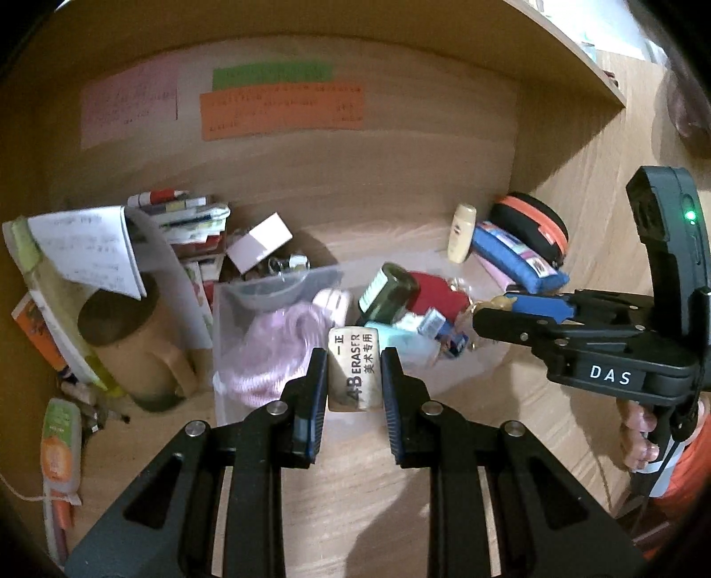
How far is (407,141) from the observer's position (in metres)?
0.348

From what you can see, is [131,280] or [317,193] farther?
[317,193]

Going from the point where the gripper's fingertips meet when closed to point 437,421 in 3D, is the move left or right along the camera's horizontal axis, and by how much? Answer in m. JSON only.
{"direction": "right", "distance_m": 0.024}

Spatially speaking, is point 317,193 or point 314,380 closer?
point 314,380

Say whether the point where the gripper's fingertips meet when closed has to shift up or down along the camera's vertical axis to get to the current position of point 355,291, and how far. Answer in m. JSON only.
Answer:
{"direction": "up", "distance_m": 0.031}

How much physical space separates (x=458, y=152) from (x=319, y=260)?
0.934ft

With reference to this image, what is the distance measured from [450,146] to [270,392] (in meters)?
0.416

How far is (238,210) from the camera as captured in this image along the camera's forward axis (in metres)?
0.318

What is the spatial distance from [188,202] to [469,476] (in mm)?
317

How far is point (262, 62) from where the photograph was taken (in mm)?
223

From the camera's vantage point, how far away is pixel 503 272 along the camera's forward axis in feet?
1.277

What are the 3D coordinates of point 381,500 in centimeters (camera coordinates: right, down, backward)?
(1.9, 16.3, -16.3)

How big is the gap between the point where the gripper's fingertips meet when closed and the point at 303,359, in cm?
4.9

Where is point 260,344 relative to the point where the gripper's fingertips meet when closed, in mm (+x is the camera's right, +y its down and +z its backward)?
(-69, 6, -55)

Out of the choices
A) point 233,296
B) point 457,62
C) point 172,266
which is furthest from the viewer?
point 457,62

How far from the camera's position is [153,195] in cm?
24.7

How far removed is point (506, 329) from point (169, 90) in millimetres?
397

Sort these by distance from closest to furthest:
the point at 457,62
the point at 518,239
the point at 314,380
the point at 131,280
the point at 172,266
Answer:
the point at 314,380, the point at 131,280, the point at 172,266, the point at 457,62, the point at 518,239

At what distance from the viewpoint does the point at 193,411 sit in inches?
8.29

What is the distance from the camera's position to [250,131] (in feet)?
0.880

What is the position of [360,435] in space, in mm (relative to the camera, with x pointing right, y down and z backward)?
(4, 126, -211)

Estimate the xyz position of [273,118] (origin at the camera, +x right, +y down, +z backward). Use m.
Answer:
(-0.098, -0.202, -0.271)

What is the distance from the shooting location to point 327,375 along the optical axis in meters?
0.115

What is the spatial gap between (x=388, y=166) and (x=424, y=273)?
0.585 ft

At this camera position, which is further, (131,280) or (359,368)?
(131,280)

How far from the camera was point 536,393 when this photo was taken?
23.7cm

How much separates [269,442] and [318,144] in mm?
335
